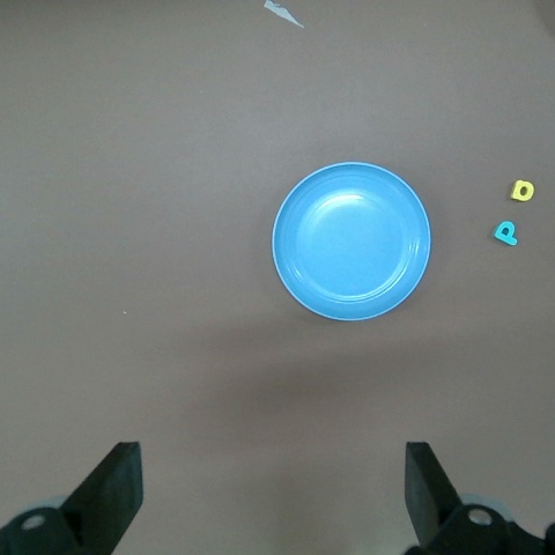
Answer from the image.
Along the direction of approach, how far does the blue plate at [352, 230] lie ahead of the tips?
a. 16 inches
b. 5 inches
c. 7 inches
d. 11 inches
=> a.
Does the end effector have to travel left to line up with the blue plate at [352, 230]?
a. Yes
b. No
=> b.
How far do you have to raise or lower the gripper, in its own frame, to point straight at the blue plate at [352, 230]?
a. down by 4 inches
b. up by 4 inches
=> b.
